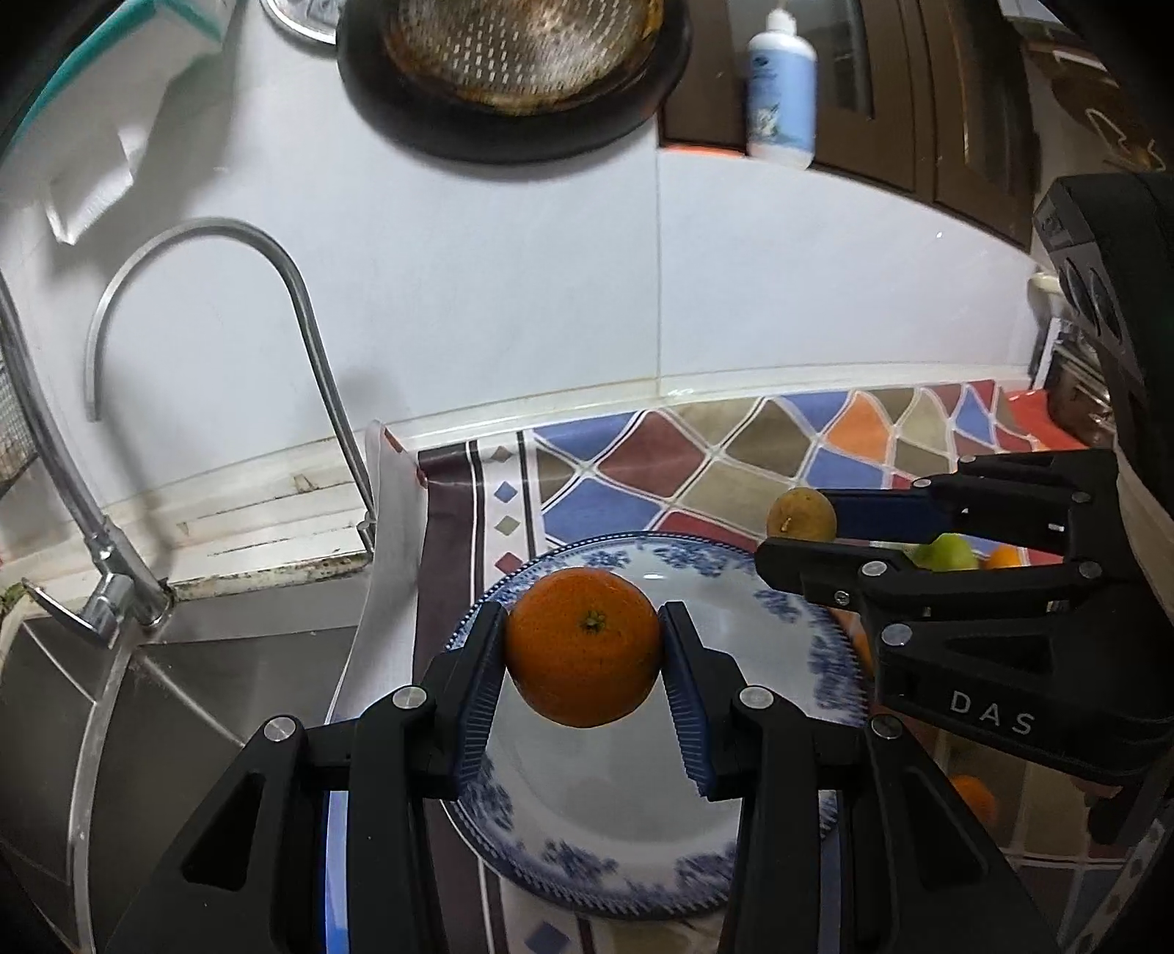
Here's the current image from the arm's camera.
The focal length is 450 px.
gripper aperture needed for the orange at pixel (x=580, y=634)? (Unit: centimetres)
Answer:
Best guess: 3.7 centimetres.
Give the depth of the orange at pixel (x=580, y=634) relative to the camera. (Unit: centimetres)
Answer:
Somewhere near 9.4 centimetres.
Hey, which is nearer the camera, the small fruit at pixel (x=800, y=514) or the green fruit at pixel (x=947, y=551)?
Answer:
Should be the small fruit.
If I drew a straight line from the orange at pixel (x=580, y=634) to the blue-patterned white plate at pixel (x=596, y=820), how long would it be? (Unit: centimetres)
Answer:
Somewhere around 12.5 centimetres.
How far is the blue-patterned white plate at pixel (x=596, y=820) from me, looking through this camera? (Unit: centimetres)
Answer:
Looks like 15.7 centimetres.
